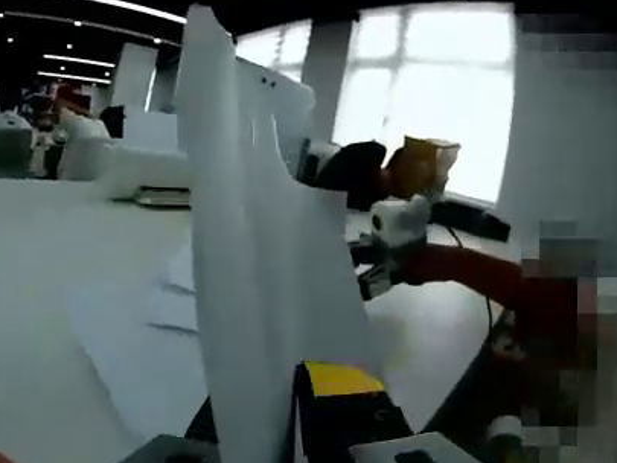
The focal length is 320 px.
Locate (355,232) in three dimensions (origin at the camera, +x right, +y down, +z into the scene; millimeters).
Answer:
(155, 3, 1045)

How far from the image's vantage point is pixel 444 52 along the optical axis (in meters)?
2.484

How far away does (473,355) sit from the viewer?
1.276 feet

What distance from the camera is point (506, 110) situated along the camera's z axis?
7.137 ft

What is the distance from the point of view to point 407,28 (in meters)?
2.704

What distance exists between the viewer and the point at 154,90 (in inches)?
177.44

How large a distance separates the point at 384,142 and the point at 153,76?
159.33 inches

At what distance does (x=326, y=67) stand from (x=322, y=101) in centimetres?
42.4

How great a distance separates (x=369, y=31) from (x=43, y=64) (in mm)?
5833

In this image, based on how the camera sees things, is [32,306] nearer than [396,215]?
Yes

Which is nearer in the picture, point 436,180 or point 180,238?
point 180,238

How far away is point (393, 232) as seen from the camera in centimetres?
41.4

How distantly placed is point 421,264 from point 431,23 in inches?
122.93

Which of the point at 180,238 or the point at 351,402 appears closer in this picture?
the point at 351,402

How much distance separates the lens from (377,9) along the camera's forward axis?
289.5cm

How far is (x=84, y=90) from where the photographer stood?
14.763 feet

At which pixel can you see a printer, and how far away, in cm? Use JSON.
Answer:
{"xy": [118, 166], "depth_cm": 75.2}

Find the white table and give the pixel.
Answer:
(3, 288)

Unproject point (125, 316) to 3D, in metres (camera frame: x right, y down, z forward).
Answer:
(-0.207, 0.100, 0.316)
